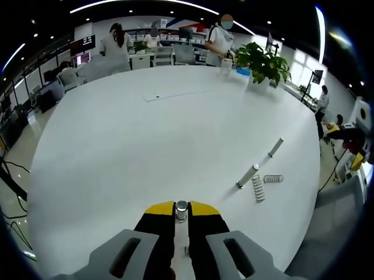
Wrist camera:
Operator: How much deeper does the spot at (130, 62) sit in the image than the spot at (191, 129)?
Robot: With the spot at (191, 129) set to zero depth, the spot at (130, 62) sits at 1.731 metres.
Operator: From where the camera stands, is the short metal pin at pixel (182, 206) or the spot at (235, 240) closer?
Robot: Depth-wise, of the short metal pin at pixel (182, 206) and the spot at (235, 240), the nearer is the spot at (235, 240).
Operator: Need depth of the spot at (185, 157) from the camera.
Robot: The spot at (185, 157) appears at a camera distance of 0.236 metres.
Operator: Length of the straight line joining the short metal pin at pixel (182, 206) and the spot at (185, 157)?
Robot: The actual distance between the short metal pin at pixel (182, 206) and the spot at (185, 157) is close to 0.131 metres.
